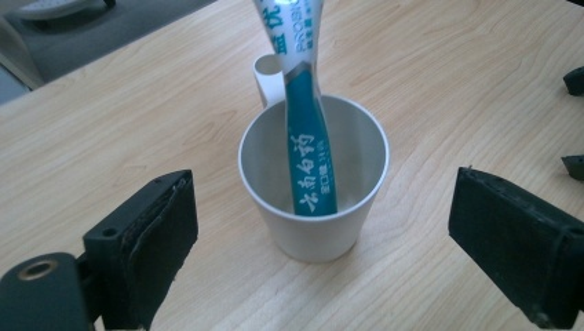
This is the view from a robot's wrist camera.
Of the cup at column 314, row 237 and the surface at column 29, row 22, which one is farther from the camera?
=> surface at column 29, row 22
How far is the surface at column 411, row 29 from where the picture was taken? (Unit: m) Digits only.
=> 0.339
does the tube at column 310, row 159 exceed 0.3 m in distance from the camera
(Y/N)
=> N.
the depth at the surface at column 471, row 66? (Unit: m) Digits only.
=> 0.301
